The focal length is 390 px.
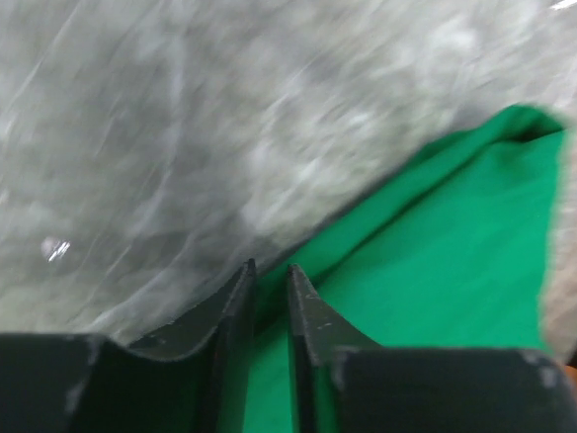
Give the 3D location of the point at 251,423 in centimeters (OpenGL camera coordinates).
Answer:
(-1.8, -9.9, -18.2)

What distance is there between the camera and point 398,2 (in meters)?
0.15

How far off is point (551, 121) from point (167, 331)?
216 mm

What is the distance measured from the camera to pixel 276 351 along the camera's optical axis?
6.76 inches

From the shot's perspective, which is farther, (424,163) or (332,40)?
(424,163)

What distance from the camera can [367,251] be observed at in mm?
177

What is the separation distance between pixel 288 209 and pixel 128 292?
0.07m

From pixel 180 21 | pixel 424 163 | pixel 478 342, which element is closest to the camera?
pixel 180 21

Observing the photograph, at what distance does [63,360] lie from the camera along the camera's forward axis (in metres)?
0.03

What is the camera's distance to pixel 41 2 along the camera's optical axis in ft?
0.31

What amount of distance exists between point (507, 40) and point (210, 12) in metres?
0.15

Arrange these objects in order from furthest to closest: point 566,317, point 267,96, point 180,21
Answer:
1. point 566,317
2. point 267,96
3. point 180,21

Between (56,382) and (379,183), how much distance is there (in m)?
0.16

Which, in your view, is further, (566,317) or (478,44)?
(566,317)

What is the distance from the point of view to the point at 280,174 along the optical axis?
0.15 m

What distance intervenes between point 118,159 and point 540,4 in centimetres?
20.6

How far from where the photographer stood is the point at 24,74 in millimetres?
97

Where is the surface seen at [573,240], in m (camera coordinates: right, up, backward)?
(0.242, -0.021, -0.325)

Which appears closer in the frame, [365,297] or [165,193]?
[165,193]

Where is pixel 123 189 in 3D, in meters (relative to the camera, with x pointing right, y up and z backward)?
(-0.052, 0.008, -0.120)

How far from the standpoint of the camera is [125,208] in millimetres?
123

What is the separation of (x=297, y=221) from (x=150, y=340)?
0.313 ft

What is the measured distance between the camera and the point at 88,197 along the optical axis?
11.6cm
